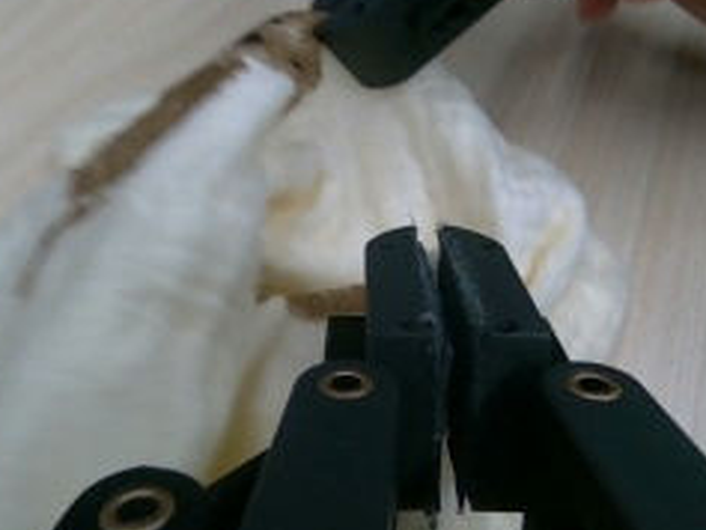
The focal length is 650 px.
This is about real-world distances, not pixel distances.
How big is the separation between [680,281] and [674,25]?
11.8 centimetres

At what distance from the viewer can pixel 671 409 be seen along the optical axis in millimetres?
150

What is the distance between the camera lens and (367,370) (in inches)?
2.89

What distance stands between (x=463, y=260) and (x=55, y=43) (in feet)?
0.502

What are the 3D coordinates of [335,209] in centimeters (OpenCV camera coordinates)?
(-0.4, -1.2, 14.1)

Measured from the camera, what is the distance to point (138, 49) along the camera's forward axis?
0.624 feet

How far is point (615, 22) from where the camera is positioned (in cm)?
23.0

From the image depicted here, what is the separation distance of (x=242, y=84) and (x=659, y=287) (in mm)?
120

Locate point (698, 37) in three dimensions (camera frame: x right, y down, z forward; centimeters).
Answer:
(12.9, -8.5, 23.3)

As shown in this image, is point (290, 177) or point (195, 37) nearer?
point (290, 177)

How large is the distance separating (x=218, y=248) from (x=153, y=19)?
0.347ft

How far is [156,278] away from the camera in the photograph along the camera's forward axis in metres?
0.126

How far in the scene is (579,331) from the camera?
0.490 feet

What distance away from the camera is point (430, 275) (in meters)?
0.095

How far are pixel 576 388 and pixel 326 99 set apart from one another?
0.100 m

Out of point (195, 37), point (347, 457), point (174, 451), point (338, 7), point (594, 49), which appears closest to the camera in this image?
point (347, 457)

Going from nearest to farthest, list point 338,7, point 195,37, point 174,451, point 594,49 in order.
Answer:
point 174,451
point 338,7
point 195,37
point 594,49

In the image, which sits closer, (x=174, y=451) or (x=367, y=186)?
(x=174, y=451)

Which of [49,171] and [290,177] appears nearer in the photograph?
[290,177]

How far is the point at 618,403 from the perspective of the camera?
0.222 feet

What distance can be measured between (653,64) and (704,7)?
0.046 metres

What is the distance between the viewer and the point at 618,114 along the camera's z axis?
0.668ft

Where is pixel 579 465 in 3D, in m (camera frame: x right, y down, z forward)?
(0.022, 0.019, 0.061)
